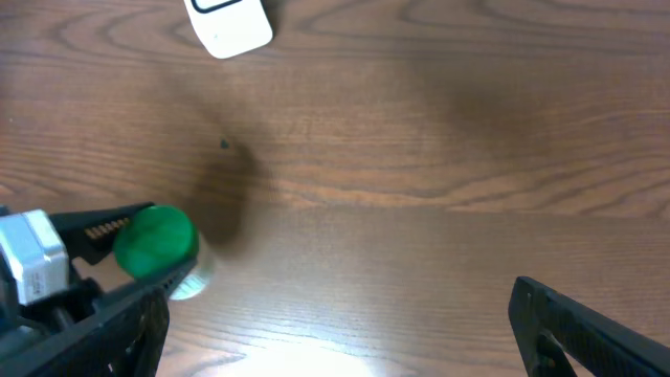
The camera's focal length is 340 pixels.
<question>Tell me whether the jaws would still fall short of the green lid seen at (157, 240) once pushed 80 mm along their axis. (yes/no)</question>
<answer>yes</answer>
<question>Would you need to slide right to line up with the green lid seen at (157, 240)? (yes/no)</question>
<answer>no</answer>
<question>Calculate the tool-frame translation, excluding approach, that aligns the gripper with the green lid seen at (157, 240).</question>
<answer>153 mm left, 94 mm down</answer>
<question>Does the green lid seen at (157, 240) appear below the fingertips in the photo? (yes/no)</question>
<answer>no</answer>
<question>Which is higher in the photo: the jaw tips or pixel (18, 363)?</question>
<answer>the jaw tips</answer>
